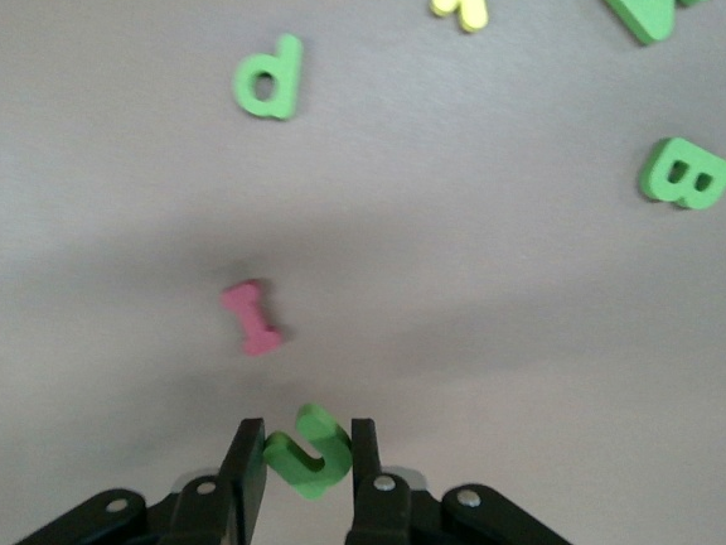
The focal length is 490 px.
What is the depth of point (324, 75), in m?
0.201
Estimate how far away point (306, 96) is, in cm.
20.2
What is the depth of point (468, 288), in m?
0.218
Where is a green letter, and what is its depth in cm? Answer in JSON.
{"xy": [281, 67], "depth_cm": 19.4}
